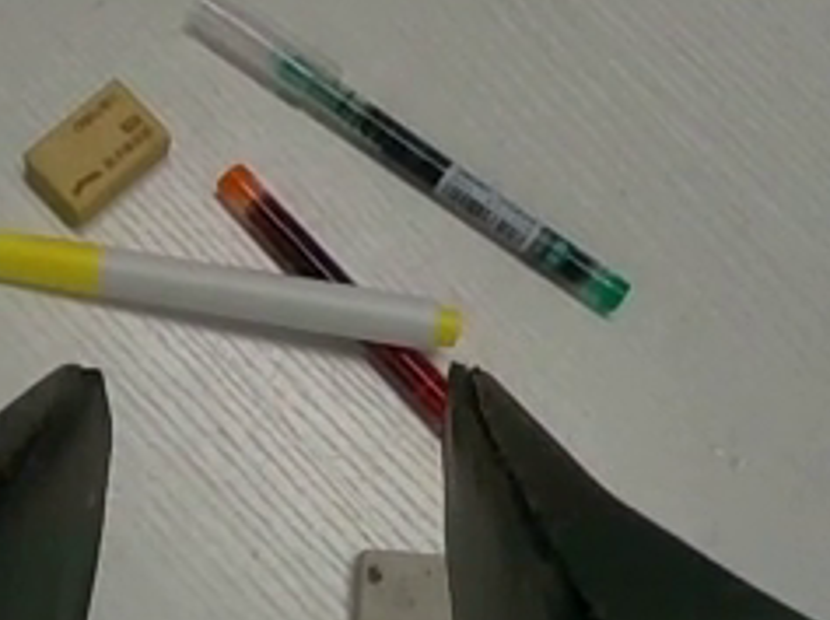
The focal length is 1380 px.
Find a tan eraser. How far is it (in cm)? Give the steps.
Location: (106, 141)
Edges: (43, 198), (148, 111)
Apparent span = sqrt((148 - 43)^2 + (198 - 111)^2) = 136 px
Real span ≈ 3.6 cm
Distance from the camera = focal length * real span / apparent span = 1380 * 3.6 / 136 = 36.5 cm
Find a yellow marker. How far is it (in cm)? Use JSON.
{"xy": [54, 264], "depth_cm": 35.0}
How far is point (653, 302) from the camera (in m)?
0.377
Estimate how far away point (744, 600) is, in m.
0.087
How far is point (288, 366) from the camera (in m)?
0.359
